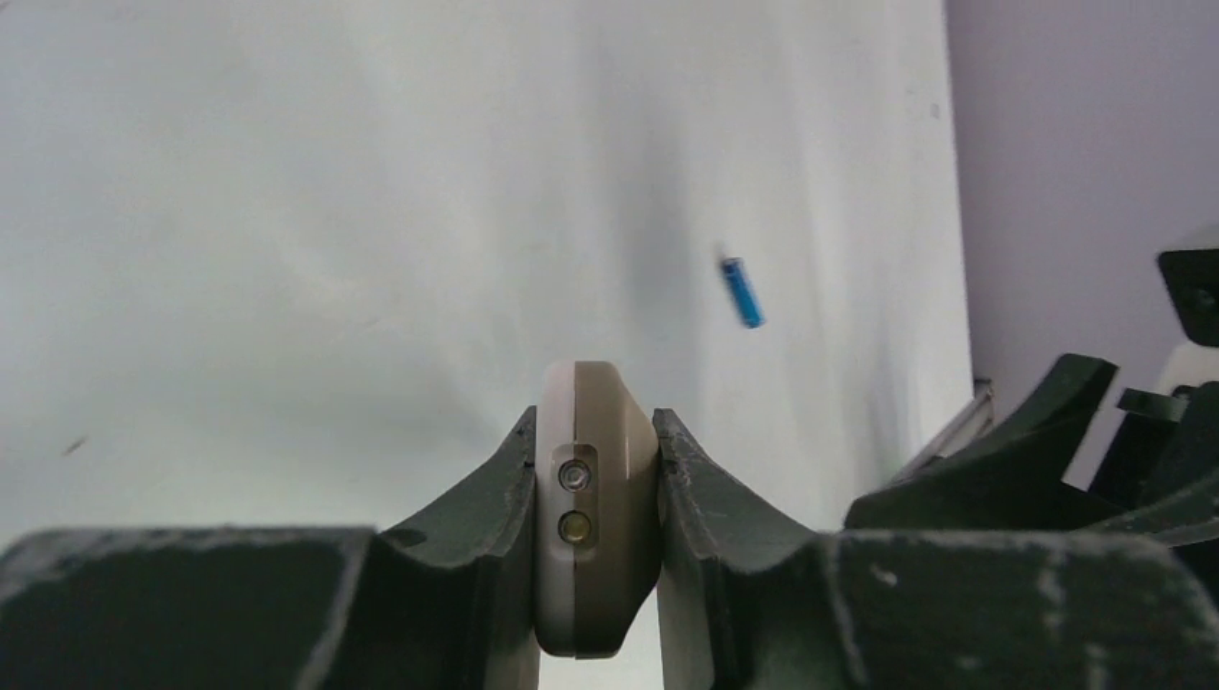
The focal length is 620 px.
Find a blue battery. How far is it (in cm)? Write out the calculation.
Pixel: (742, 292)
Edges: (728, 258), (755, 327)
Apparent size = √((755 − 728)² + (327 − 258)²) = 74 px
Actual size ≈ 4.4 cm
Depth = focal length × actual size / apparent size = 620 × 4.4 / 74 = 36.9 cm
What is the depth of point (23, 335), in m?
0.14
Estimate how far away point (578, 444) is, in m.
0.10
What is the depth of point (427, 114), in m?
0.22
